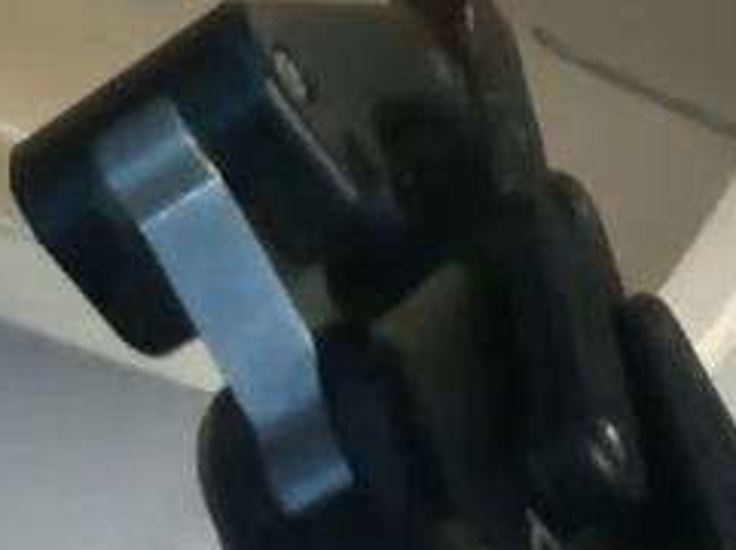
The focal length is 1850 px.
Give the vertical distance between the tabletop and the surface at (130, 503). 0.0 cm
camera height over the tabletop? 49.2 cm
